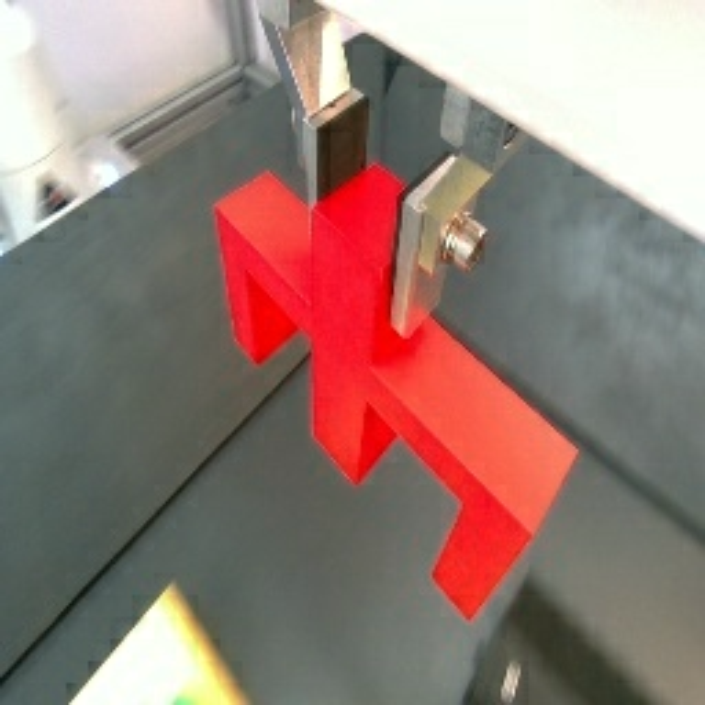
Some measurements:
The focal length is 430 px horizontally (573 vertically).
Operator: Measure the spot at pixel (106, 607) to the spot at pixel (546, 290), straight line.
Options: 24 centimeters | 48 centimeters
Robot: 48 centimeters
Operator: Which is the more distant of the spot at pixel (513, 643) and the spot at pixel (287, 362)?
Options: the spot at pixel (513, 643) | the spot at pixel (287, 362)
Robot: the spot at pixel (287, 362)
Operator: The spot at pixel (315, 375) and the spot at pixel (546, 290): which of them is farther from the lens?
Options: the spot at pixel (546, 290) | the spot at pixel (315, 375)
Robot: the spot at pixel (546, 290)
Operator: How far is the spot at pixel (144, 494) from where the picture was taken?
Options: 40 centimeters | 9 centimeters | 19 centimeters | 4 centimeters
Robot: 40 centimeters
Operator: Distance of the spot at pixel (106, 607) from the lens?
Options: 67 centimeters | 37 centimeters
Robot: 37 centimeters
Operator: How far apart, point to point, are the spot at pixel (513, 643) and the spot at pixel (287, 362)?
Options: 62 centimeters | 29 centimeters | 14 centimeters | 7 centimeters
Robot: 29 centimeters
